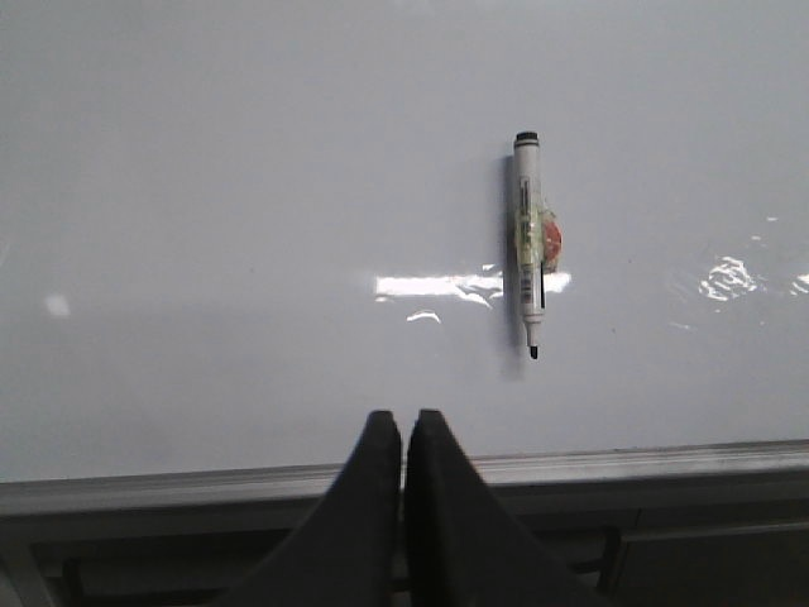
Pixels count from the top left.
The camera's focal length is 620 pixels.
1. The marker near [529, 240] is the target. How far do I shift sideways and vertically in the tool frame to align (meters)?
right 0.077 m and down 0.036 m
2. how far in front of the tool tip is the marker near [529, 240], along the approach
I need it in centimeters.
25.2 cm
